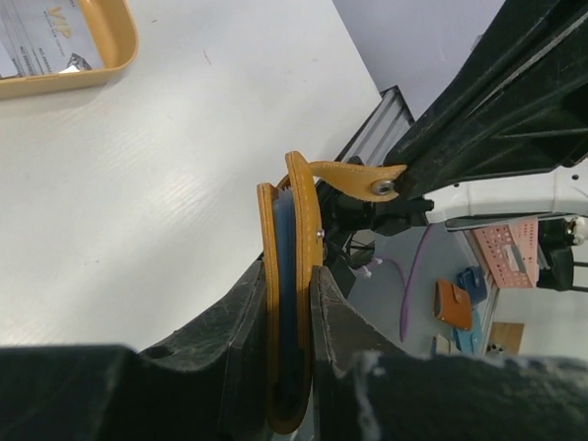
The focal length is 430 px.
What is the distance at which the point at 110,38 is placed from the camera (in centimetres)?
40.5

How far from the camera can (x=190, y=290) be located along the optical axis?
44.1cm

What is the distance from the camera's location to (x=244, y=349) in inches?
3.05

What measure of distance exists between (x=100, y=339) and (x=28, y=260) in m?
0.088

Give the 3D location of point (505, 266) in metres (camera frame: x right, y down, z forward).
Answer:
(0.504, 0.110, 0.995)

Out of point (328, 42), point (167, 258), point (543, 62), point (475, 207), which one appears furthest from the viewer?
point (328, 42)

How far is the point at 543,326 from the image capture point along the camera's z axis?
252.4 centimetres

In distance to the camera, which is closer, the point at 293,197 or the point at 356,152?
the point at 293,197

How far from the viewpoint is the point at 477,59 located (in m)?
0.145

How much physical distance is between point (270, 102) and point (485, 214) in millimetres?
300

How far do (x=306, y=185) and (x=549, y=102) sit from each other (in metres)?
0.087

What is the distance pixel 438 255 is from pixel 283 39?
49.6 centimetres

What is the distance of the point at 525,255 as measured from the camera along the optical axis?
3.286 ft

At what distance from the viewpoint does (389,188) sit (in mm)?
163

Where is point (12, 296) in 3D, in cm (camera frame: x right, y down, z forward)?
(-21.6, 5.8, 33.2)

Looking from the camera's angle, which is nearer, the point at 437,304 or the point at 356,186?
the point at 356,186

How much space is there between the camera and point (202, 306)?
449 millimetres

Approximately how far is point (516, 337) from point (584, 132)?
110.73 inches

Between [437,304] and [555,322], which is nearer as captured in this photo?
[437,304]

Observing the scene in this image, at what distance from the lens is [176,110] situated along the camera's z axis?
45.6 cm

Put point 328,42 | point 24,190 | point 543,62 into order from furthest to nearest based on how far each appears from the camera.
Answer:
point 328,42 → point 24,190 → point 543,62

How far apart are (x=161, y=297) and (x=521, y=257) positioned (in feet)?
2.829

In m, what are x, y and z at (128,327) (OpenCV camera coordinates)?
(-0.150, 0.097, 0.392)
